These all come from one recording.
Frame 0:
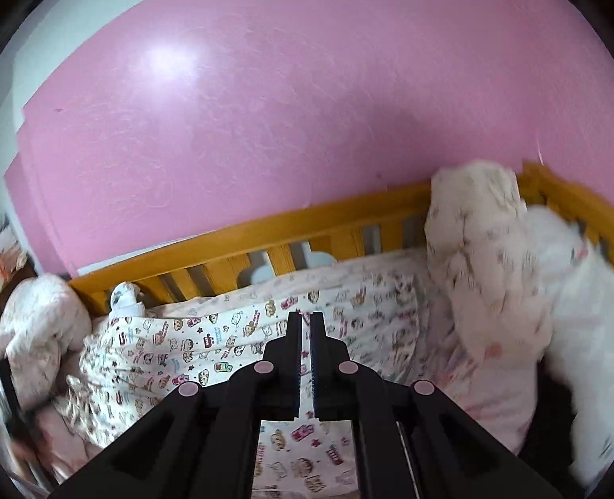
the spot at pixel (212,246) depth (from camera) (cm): 51.7
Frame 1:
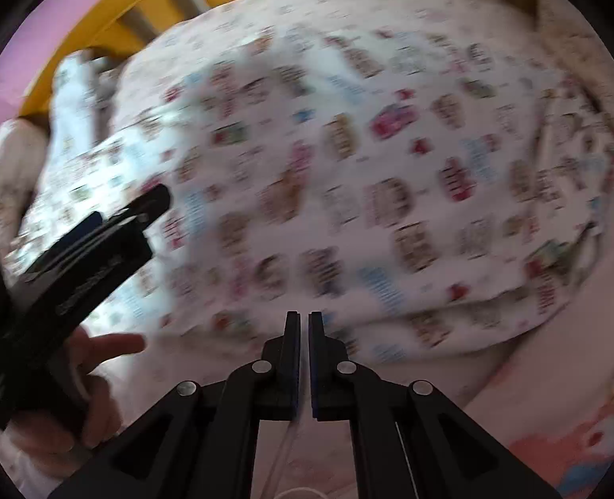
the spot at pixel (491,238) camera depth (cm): 12.3
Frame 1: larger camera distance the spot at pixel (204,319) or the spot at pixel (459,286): spot at pixel (204,319)
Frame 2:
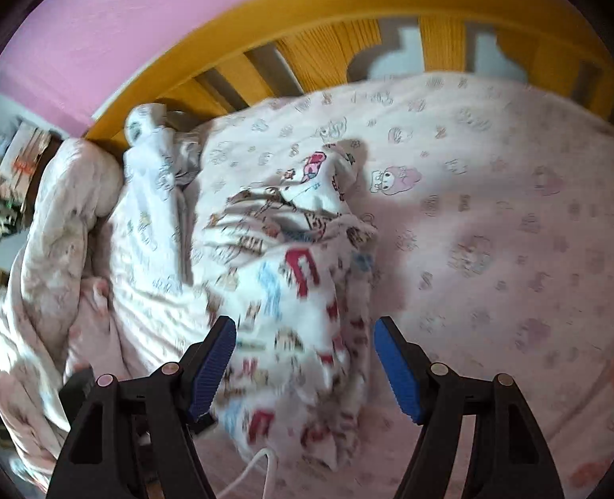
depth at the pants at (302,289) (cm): 16.1
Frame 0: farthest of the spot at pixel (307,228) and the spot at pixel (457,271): spot at pixel (307,228)
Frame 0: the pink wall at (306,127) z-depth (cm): 43.7
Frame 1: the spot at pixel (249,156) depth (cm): 16.4
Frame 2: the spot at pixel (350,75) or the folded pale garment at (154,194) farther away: folded pale garment at (154,194)
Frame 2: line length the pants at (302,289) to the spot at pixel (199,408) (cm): 10.6
